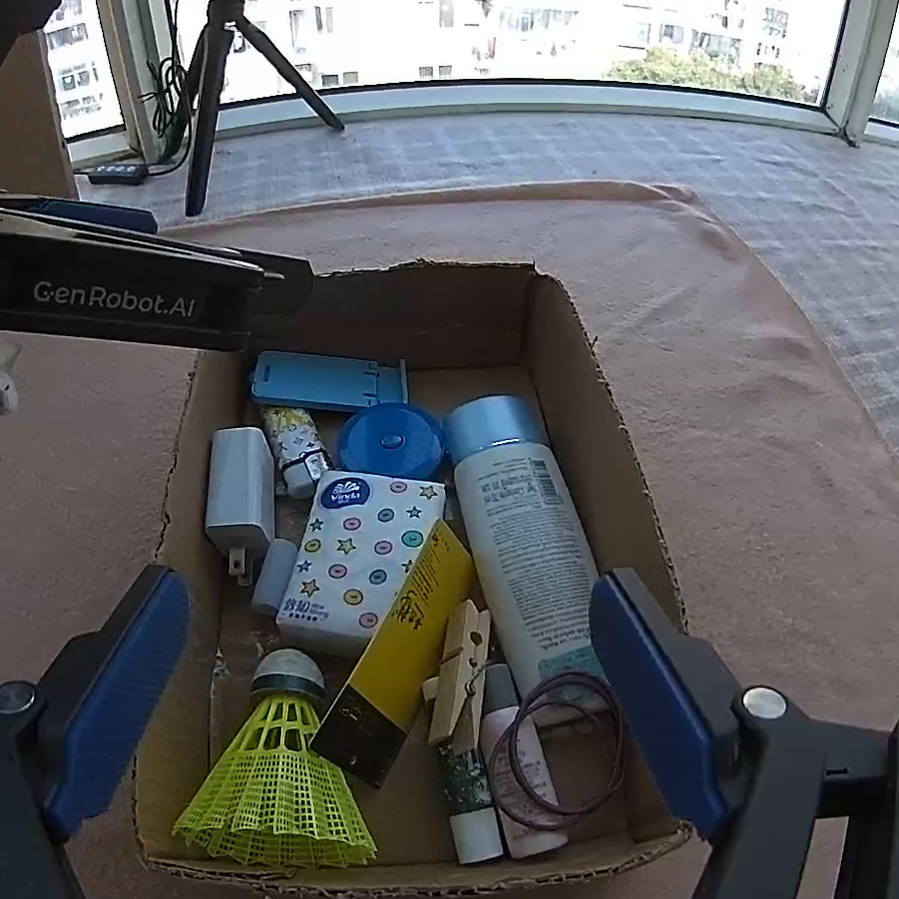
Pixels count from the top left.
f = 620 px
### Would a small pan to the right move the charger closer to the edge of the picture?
yes

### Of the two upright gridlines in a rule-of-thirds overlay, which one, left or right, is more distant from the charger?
right

